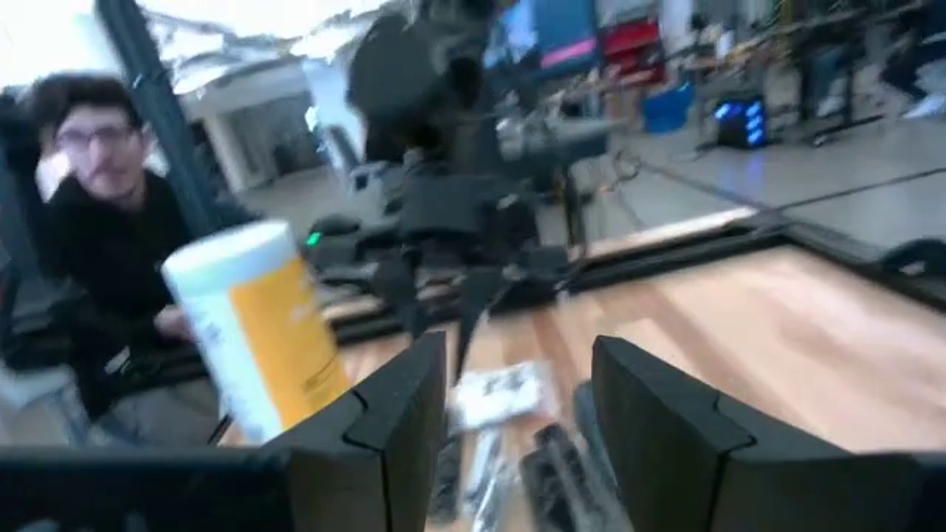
1. How far forward along the gripper's pointing direction does the white cup sit relative to the gripper's fingertips? In millimetres, please. No need to be exact. Digits only.
262
2. lateral delta fingertips to the white cup
In millimetres, please. No need to be exact. Digits only. Positive means left.
184
